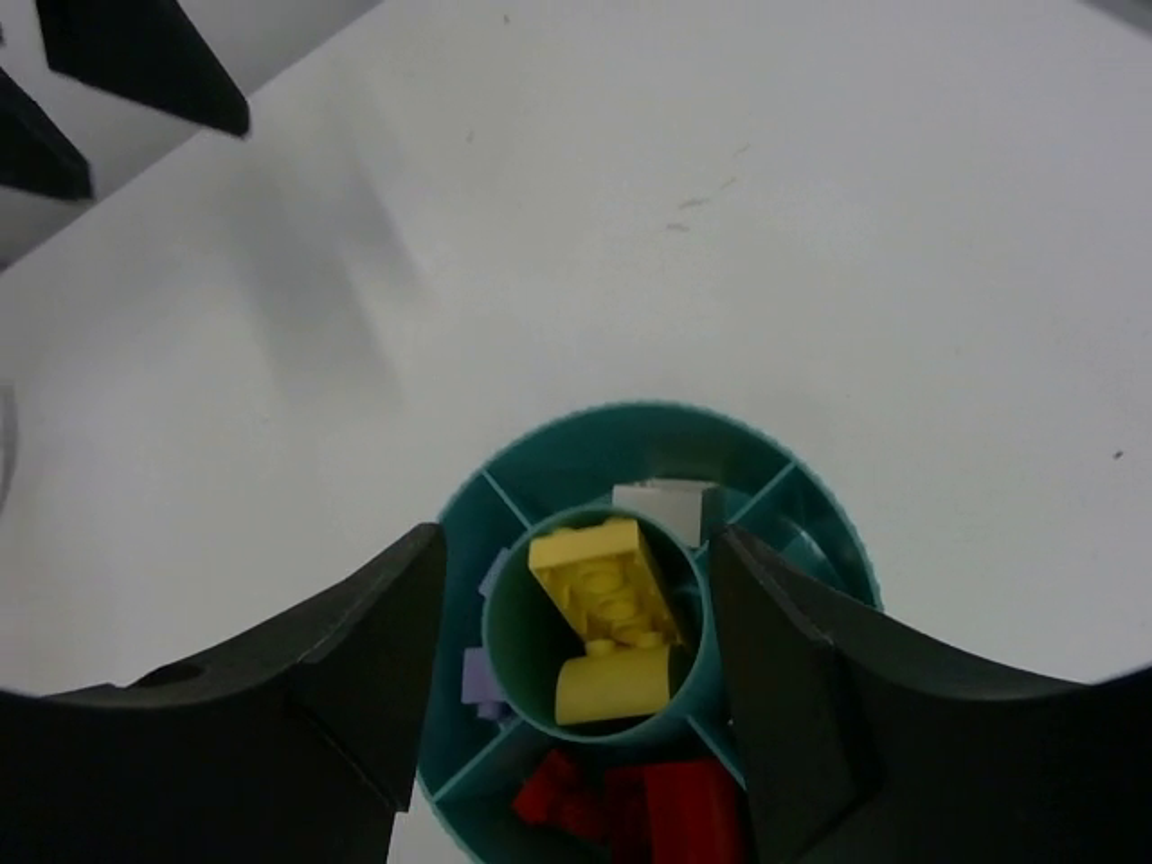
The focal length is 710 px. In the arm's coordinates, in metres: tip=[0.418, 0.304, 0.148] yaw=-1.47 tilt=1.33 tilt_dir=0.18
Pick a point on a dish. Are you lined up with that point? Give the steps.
Dish: pixel (630, 418)
Going straight down, the gripper lands at: (637, 601)
Offset right in the picture ≈ -0.004 m
Offset up in the picture ≈ 0.067 m
Picture right, in the arm's axes = (cos(yaw), sin(yaw)) = (cos(-1.47), sin(-1.47)) = (0.101, -0.995)
Picture up, in the arm's axes = (-sin(yaw), cos(yaw)) = (0.995, 0.101)
Move = offset right * picture right + offset up * picture up = -0.004 * (0.101, -0.995) + 0.067 * (0.995, 0.101) = (0.066, 0.011) m
New position = tip + move = (0.418, 0.304) + (0.066, 0.011) = (0.484, 0.315) m
Distance to move = sqrt(0.066^2 + 0.011^2) = 0.067 m
Lined up (within 0.02 m)? 0.067 >= 0.02, so no
